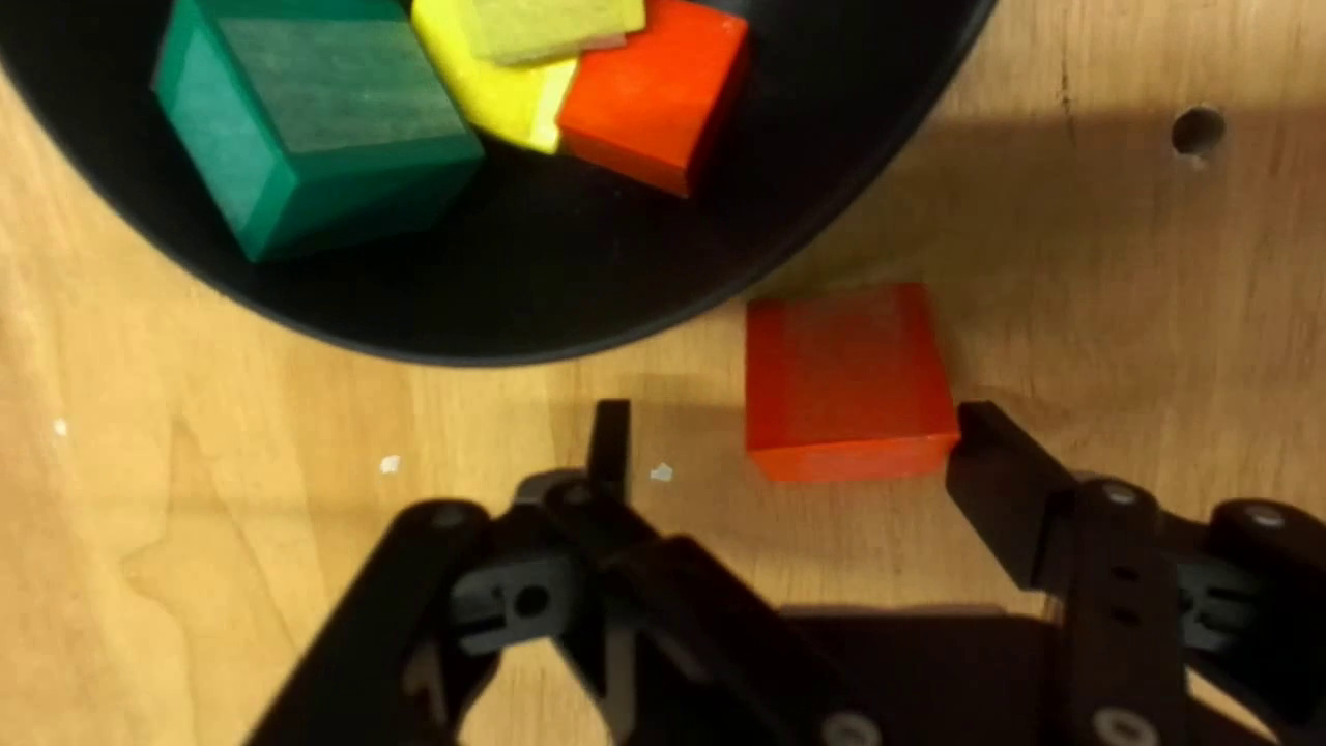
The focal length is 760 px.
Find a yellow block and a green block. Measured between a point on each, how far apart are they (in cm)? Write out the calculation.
Yellow block: at (509, 96), depth: about 15.3 cm
Green block: at (328, 141), depth: about 12.6 cm
Offset in the image plane: about 3.0 cm
Depth offset = 15.3 - 12.6 = 2.7 cm
Total distance = sqrt(offset in the image plane^2 + depth offset^2) = sqrt(3.0^2 + 2.7^2) = 4.0 cm
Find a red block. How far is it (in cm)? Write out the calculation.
Pixel: (849, 400)
Opposite edges: (746, 399), (945, 374)
Apparent span = sqrt((945 - 746)^2 + (399 - 374)^2) = 201 px
True span: about 3.9 cm
Distance from the camera = focal length * true span / apparent span = 760 * 3.9 / 201 = 14.7 cm
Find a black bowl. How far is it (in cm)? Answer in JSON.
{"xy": [573, 260], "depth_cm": 15.1}
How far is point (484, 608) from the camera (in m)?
0.111
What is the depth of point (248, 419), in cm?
21.6
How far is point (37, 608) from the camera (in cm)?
25.2
